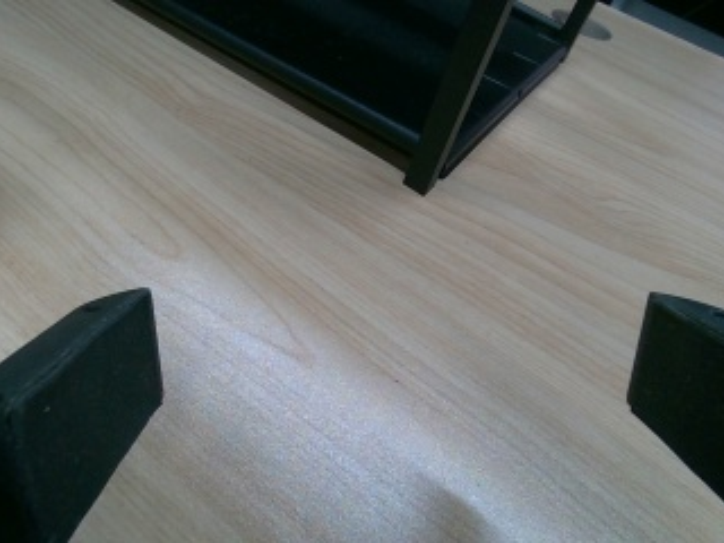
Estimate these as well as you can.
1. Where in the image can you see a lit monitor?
This image doesn't seem to have a lit monitor in it.
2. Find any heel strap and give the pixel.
I don't see the heel strap anywhere in the frame.
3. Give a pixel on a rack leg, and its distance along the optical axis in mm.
x=449, y=102, 161mm
